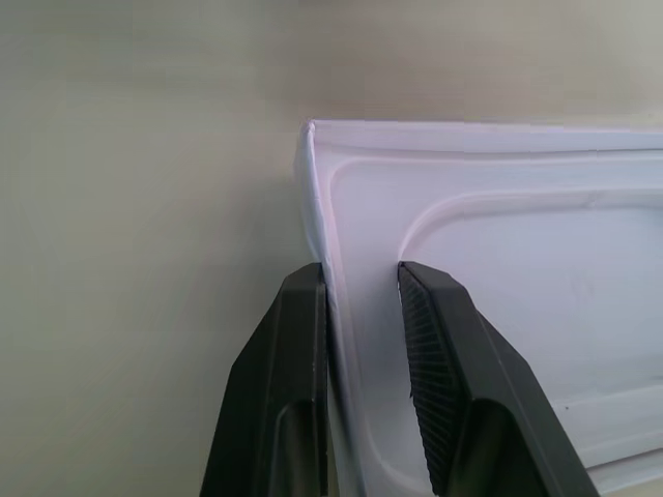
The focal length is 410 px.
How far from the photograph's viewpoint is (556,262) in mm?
120

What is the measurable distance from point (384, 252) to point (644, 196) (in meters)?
0.102

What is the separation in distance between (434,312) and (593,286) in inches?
3.06

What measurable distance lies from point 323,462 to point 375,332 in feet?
0.115

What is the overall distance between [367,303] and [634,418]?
7.6cm

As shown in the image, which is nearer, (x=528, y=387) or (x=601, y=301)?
(x=528, y=387)

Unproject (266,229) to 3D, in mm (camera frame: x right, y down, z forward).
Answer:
(-16, -5, 108)

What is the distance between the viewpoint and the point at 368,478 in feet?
0.258

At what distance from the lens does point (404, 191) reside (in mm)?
112

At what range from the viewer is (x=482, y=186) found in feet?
0.396

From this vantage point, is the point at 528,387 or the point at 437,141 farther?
the point at 437,141

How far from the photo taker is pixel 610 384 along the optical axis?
106 mm

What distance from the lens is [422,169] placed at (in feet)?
0.381

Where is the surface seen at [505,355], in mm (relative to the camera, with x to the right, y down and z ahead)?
(28, 17, 63)

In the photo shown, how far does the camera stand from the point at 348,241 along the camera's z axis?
102mm

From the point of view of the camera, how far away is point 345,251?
0.101 metres

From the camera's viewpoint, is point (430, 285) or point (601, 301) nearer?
point (430, 285)

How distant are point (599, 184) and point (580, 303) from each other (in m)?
0.044

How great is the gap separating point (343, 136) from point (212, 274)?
0.050 metres

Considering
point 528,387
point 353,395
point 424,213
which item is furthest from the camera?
point 424,213

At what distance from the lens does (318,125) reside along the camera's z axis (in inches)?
4.24

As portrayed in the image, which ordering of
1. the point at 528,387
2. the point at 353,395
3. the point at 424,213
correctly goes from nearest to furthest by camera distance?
the point at 528,387 < the point at 353,395 < the point at 424,213

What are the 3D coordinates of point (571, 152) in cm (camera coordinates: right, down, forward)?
(8.1, -3.2, 13.5)
